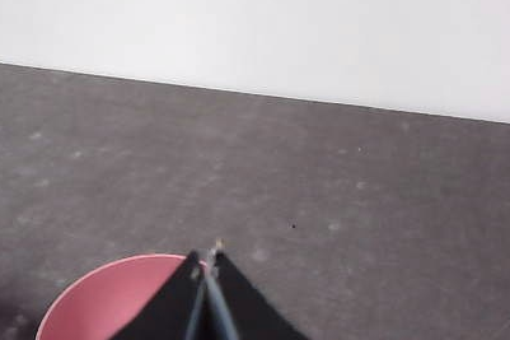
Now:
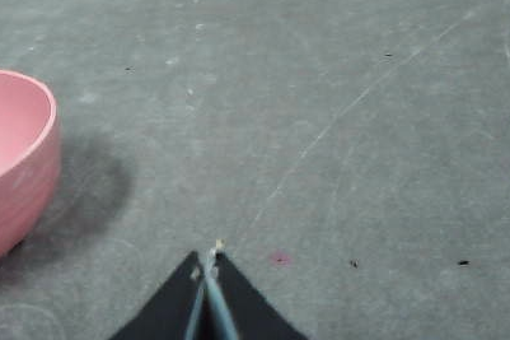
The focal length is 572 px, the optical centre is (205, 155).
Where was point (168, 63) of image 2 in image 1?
[330, 228]
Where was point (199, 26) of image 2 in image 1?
[360, 185]
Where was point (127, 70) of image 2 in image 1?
[294, 228]
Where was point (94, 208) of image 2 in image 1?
out of view
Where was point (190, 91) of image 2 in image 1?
[349, 270]
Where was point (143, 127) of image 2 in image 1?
[306, 306]
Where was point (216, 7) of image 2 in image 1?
[378, 162]
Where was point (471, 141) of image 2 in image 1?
out of view
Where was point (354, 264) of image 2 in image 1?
out of view
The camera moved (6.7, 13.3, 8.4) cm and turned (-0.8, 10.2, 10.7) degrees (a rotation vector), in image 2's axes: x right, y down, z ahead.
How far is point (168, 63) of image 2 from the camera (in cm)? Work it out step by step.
Match in image 1: (330, 228)
Lens distortion: small
Without the rotation = (330, 228) rotated by (0.8, -10.2, -10.7) degrees = (237, 204)
Shift in y = 204 - 63 = 141 px
Pixels from centre = 204 - 155 = 49 px
Depth = (focal length · move down - pixels from centre · move ahead) / shift = (572 · 13.3 - 49 · 8.4) / 141 = (7607.6 - 411.6) / 141 = 7196 / 141 = 51.0 cm
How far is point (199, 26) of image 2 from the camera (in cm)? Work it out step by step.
Match in image 1: (360, 185)
Lens distortion: small
Without the rotation = (360, 185) rotated by (0.8, -10.2, -10.7) degrees = (257, 157)
Shift in y = 157 - 26 = 131 px
Pixels from centre = 157 - 155 = 2 px
Depth = (focal length · move down - pixels from centre · move ahead) / shift = (572 · 13.3 - 2 · 8.4) / 131 = (7607.6 - 16.8) / 131 = 7590.8 / 131 = 57.9 cm
